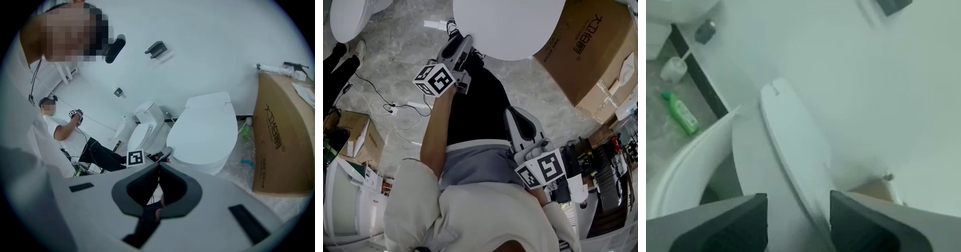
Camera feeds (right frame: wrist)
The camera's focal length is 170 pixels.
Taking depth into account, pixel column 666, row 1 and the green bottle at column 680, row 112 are 46.5 cm apart.
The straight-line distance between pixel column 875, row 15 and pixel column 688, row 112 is 96.0 cm.
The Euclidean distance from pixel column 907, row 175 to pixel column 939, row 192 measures 30.9 cm.
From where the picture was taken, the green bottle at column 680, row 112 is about 66.4 cm away.
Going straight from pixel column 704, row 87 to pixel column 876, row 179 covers 109.7 cm.
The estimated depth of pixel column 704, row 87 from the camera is 85.5 cm.
